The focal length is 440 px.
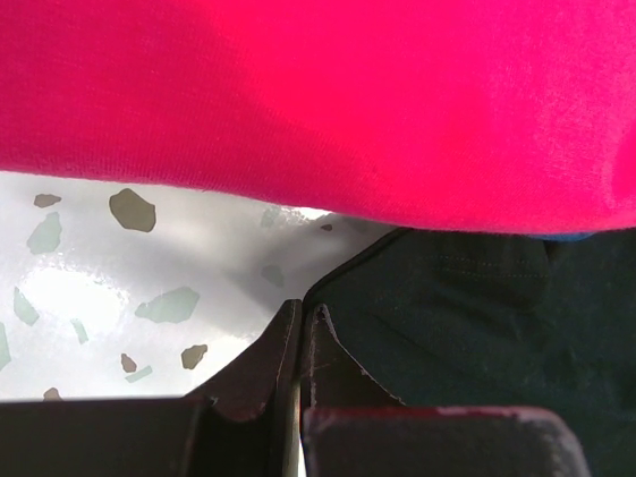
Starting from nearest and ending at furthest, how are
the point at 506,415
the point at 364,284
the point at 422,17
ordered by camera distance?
the point at 506,415
the point at 422,17
the point at 364,284

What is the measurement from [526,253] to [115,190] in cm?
18.7

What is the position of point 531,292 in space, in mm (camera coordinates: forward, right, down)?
(219, 108, 27)

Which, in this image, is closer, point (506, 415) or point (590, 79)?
point (506, 415)

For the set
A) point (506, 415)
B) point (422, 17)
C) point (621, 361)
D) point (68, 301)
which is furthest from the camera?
point (621, 361)

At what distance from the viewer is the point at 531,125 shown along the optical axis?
88 millimetres

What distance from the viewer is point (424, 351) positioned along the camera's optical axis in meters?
0.21

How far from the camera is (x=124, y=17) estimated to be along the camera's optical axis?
2.59 inches

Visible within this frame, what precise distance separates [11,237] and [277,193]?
130 mm

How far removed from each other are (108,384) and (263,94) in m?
0.15

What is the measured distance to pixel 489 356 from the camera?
0.22m

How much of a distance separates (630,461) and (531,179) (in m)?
0.27

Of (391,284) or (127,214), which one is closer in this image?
(127,214)

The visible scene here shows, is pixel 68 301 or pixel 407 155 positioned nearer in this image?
pixel 407 155

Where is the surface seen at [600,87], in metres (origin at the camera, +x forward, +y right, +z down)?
(0.095, 0.063, -0.033)

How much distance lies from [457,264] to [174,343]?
13.2 centimetres

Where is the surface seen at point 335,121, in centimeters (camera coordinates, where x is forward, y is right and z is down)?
(7.7, 0.3, -2.0)

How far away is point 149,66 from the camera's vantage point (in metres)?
0.07

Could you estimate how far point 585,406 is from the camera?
0.24 m

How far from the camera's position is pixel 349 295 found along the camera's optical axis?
201mm

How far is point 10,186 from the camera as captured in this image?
6.38 inches

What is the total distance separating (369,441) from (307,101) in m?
0.06

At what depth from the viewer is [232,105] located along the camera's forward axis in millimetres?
73
